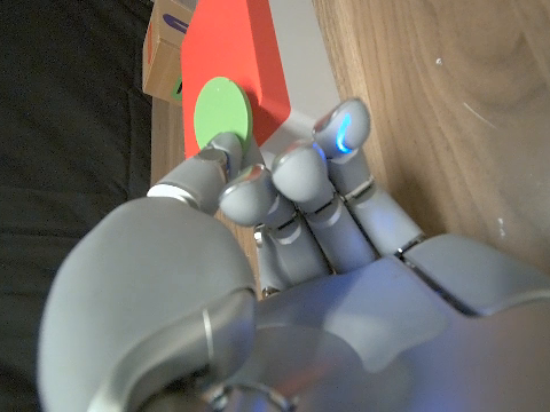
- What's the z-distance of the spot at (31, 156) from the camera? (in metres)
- About 0.577 metres
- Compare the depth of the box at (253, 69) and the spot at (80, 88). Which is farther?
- The spot at (80, 88)
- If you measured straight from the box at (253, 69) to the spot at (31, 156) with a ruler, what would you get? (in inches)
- About 26.5 inches
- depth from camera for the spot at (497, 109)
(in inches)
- About 4.8 inches
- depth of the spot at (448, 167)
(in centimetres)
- About 13.6 centimetres
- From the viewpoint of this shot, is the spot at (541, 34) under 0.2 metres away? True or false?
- True
